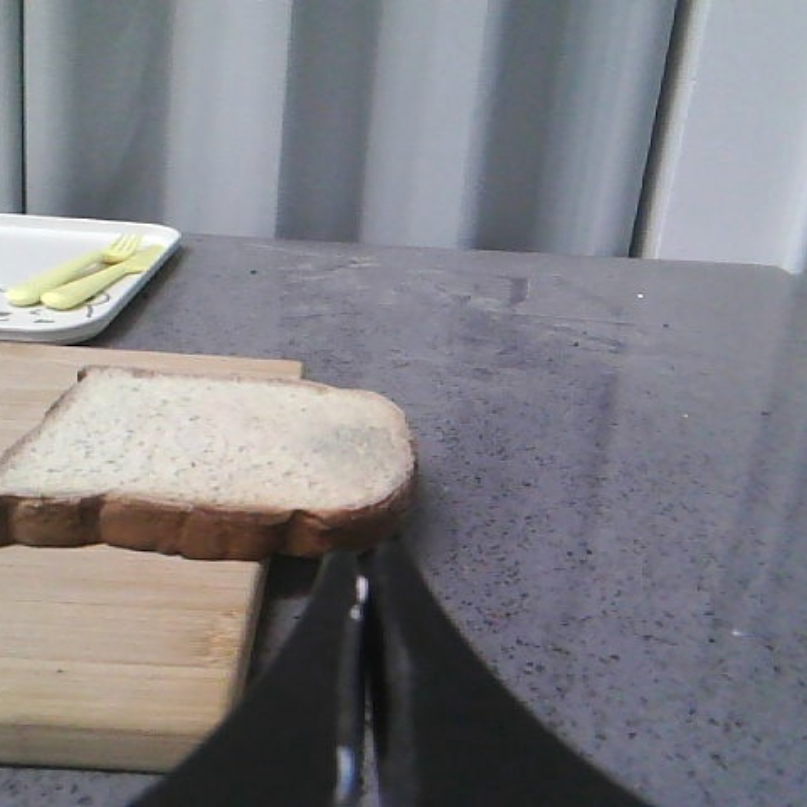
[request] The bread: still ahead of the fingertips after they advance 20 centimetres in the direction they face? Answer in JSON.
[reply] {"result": false}
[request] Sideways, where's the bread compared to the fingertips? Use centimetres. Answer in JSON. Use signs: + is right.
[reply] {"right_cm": -6.0}
